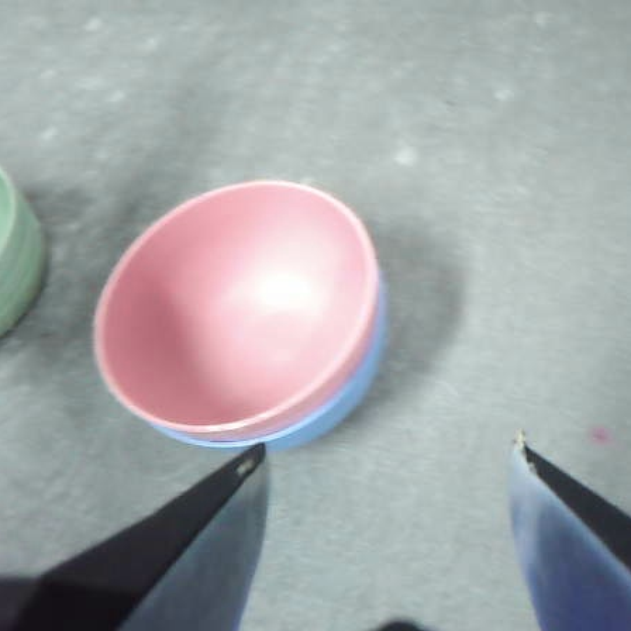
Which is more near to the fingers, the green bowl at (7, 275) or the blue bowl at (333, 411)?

the blue bowl

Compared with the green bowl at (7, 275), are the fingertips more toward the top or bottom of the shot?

bottom

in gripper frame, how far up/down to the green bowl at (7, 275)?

3.8 cm down

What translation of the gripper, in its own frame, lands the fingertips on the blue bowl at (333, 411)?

2.7 cm left, 7.4 cm down, 15.9 cm forward

